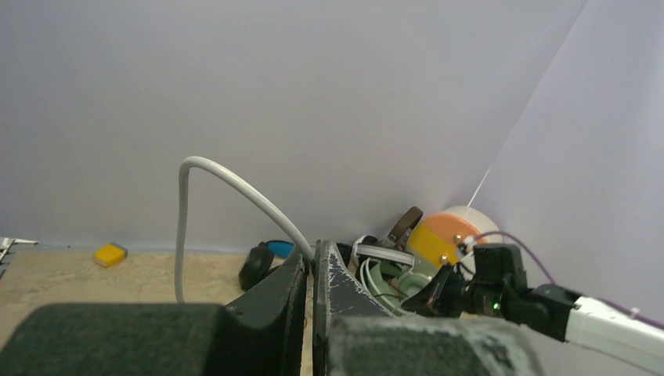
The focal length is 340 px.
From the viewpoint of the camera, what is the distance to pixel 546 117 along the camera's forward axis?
36.08 inches

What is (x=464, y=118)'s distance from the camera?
928 mm

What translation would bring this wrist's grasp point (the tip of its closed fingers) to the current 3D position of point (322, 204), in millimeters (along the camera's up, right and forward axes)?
(-9, -30, 764)

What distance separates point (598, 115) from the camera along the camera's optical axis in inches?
31.63

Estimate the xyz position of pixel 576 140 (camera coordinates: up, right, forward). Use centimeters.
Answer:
(12.8, 60.6, 84.1)

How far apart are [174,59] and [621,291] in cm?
103.8

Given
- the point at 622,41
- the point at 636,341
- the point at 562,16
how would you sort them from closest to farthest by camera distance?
the point at 636,341 → the point at 622,41 → the point at 562,16

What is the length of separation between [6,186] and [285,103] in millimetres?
557

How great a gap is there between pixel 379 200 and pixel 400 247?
0.488 feet

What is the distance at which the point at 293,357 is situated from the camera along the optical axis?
0.073 m

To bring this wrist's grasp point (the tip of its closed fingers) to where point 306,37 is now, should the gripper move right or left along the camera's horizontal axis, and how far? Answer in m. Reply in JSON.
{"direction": "left", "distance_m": 0.054}

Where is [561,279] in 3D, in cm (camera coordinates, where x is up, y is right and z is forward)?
(-22.1, 56.4, 83.8)

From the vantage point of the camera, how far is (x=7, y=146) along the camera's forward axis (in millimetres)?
603

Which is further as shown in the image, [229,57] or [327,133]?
[327,133]

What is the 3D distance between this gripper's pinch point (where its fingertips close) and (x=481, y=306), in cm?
48.8

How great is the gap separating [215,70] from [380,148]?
0.437 metres

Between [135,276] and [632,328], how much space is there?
843mm

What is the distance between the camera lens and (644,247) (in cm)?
69.8

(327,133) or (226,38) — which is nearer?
(226,38)

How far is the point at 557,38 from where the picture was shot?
2.920 feet

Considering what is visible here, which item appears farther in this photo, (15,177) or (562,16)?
(562,16)

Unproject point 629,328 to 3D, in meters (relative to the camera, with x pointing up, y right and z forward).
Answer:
(-0.167, 0.357, 0.406)

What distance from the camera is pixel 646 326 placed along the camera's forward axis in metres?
0.407

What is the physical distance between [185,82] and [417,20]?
50.6 centimetres

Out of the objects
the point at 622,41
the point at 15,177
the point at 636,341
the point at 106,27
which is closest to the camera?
the point at 636,341

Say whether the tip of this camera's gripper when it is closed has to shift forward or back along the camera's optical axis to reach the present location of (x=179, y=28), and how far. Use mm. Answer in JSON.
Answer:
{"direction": "forward", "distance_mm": 447}

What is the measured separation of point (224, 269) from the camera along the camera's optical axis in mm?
809
